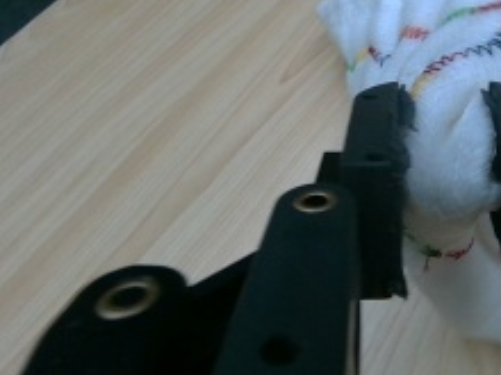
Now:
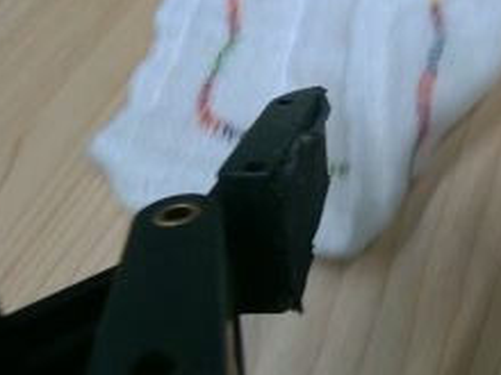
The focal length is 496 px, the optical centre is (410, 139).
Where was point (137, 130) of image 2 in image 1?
out of view
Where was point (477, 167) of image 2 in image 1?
out of view
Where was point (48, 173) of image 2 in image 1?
out of view
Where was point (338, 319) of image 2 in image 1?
out of view
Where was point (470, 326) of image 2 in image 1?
out of view
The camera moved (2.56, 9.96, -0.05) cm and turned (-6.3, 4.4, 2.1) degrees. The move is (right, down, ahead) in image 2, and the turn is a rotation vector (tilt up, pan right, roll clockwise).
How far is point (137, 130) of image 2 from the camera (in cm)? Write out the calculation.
Match in image 1: out of view, so can't triangulate
Depth: about 15.4 cm
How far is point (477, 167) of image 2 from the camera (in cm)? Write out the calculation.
Match in image 1: out of view, so can't triangulate
Depth: about 13.7 cm
